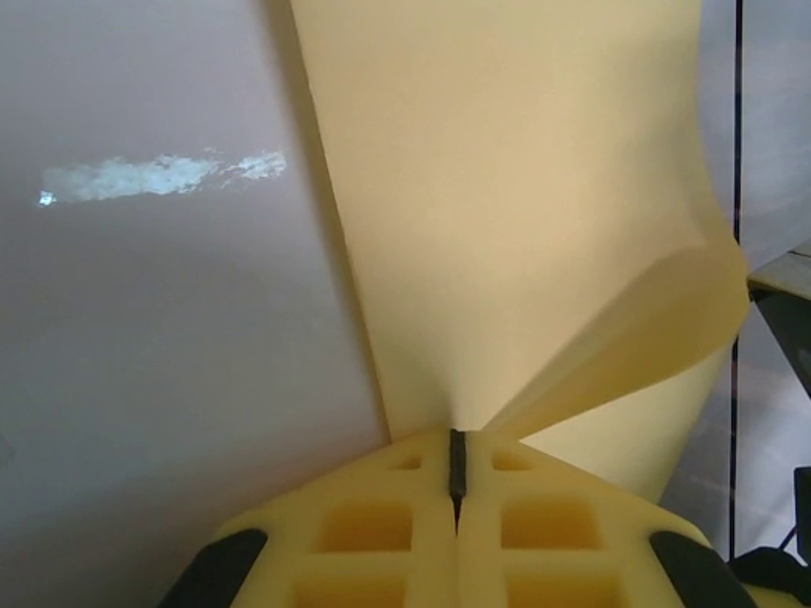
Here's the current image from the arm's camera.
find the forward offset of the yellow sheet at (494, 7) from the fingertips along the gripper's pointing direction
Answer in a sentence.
Only counting the approach direction, the yellow sheet at (494, 7) is forward of the fingertip plane by 31 mm.
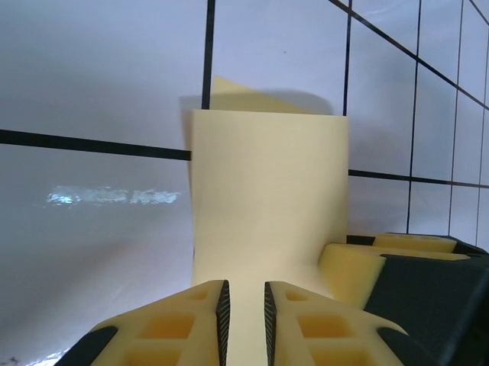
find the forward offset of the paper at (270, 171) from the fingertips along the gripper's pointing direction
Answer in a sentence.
Only counting the approach direction, the paper at (270, 171) is forward of the fingertip plane by 67 mm.
